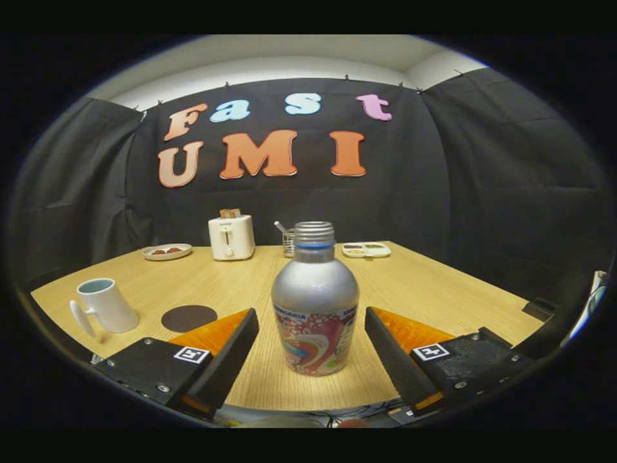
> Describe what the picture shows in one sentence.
A gripper with two open jaws faces a silver bottle on a wooden table, with a mug, a toaster and dishes around it and colourful letters on a black curtain behind.
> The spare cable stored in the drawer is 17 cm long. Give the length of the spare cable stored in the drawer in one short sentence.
The spare cable is 17 cm long.
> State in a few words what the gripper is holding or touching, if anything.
Nothing, the jaws are open
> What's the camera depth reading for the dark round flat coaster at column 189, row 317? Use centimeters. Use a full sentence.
Relative to the camera, the dark round flat coaster at column 189, row 317 sits at a depth of 28.1 centimeters.
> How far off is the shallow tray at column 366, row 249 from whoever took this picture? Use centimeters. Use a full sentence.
The depth of the shallow tray at column 366, row 249 is 71.7 centimeters.
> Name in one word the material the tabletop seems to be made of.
Wood
